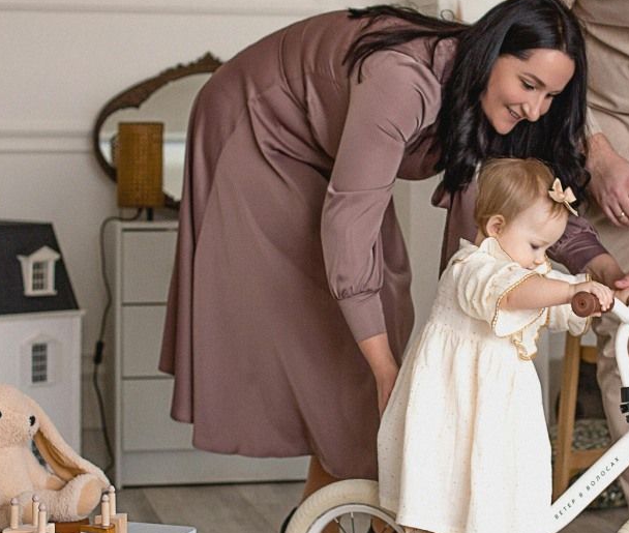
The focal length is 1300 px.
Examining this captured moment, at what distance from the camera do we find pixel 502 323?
1887 mm

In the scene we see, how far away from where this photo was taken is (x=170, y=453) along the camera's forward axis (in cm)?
339

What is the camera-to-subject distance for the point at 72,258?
3631mm

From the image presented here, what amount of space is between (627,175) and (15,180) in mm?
1898

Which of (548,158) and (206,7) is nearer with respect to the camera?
(548,158)

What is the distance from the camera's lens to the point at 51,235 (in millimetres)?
3194

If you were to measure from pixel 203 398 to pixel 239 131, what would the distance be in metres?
0.47

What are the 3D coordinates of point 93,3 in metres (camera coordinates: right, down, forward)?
(-0.61, -0.72, 3.57)

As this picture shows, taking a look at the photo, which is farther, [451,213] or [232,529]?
[232,529]

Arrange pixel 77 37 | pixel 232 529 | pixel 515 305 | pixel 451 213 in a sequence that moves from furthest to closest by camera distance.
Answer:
pixel 77 37 → pixel 232 529 → pixel 451 213 → pixel 515 305

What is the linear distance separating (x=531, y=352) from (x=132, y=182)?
1.70 metres

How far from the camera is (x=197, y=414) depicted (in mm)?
2292

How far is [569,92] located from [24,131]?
192 cm

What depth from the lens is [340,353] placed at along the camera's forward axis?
2270mm

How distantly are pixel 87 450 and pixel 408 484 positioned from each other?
1842 mm

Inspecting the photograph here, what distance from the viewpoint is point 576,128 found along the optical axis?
6.92 ft

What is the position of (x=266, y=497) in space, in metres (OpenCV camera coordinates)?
(-0.12, 0.58, 3.27)

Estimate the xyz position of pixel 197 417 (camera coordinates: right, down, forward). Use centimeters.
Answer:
(-21, 27, 229)

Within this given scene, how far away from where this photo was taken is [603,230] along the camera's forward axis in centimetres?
241

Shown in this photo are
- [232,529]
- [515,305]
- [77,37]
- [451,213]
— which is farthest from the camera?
[77,37]

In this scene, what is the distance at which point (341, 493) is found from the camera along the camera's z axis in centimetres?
213

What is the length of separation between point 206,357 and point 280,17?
1.67 metres

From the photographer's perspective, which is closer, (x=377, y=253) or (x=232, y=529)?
(x=377, y=253)
